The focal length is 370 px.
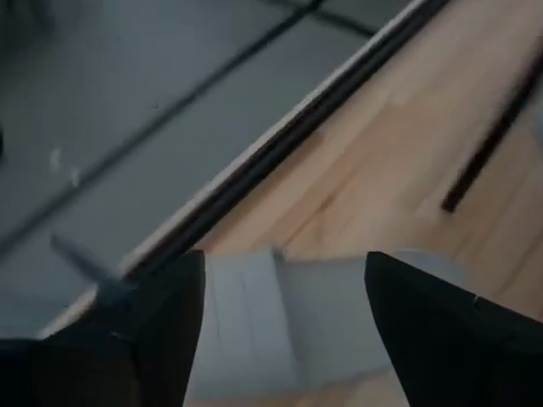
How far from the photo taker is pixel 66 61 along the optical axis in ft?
6.90

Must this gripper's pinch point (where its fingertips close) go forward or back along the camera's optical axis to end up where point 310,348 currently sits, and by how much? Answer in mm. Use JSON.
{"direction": "forward", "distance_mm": 148}

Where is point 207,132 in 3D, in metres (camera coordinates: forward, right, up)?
(1.671, -0.295, 0.324)

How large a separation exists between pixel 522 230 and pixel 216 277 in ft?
0.86

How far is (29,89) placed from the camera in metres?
1.99

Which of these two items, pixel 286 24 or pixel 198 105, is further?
pixel 286 24

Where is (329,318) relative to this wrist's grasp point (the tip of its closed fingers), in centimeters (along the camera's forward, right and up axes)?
(16.2, 3.9, -6.5)

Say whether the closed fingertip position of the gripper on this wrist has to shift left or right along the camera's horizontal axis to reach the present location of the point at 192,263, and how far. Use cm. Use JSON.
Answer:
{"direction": "left", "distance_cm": 2.4}

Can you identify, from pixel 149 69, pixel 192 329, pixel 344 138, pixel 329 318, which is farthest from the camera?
pixel 149 69

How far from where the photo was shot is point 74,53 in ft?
7.02

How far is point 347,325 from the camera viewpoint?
27.0 cm

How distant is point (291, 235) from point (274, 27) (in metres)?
2.01

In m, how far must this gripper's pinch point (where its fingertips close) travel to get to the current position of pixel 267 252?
0.16

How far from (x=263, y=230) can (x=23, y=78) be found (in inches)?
92.95

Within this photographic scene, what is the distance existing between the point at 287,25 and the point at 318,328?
6.896ft

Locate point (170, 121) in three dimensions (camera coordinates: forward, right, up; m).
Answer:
(1.739, -0.488, 0.394)

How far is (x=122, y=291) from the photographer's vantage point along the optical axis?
30.1 centimetres

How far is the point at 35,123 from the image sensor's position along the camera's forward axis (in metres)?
1.83

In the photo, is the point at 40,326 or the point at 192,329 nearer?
the point at 192,329

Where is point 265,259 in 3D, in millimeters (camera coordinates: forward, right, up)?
(267, -5, -41)

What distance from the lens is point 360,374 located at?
27.1 centimetres

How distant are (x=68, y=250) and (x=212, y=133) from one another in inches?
30.59

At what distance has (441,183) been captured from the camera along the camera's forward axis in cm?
35.6

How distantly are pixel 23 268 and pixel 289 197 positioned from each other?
1.43m

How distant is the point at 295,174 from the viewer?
0.38 m

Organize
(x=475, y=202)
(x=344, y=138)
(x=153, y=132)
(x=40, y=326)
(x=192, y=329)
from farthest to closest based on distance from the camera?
(x=153, y=132) > (x=40, y=326) > (x=344, y=138) > (x=475, y=202) > (x=192, y=329)
